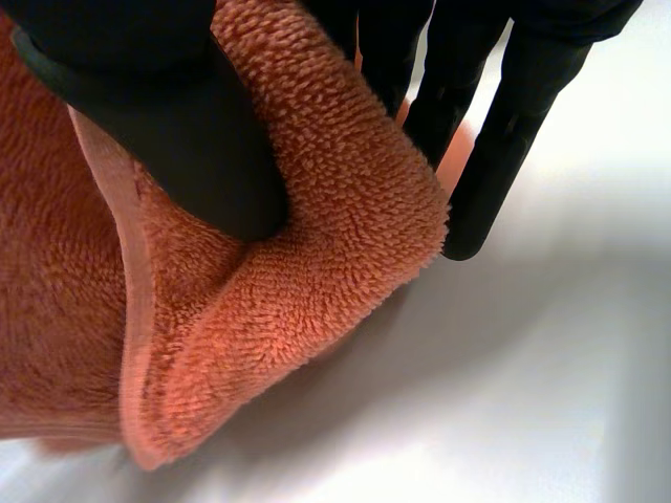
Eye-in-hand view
[request] From where the camera sits, does the point at (531,487) lie nearer than the point at (537,324)?
[reply] Yes.
[request] How much farther away does the point at (564,192) sit than the point at (437,145)?
[reply] Around 2.5 in.
[request] Depth to the point at (518,195), please.
[reply] Around 8.7 in.
[request] Pick the nearer of the point at (634,181) and the point at (617,332).
[reply] The point at (617,332).
[request] Now find how far the point at (617,332) is from the point at (634,181).
[reply] Around 3.5 in.
